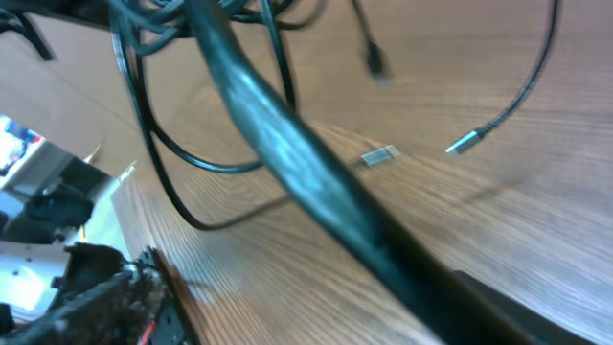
how far r the fingers from the metal-tipped plug at [473, 137]
(in metres) About 0.340 meters
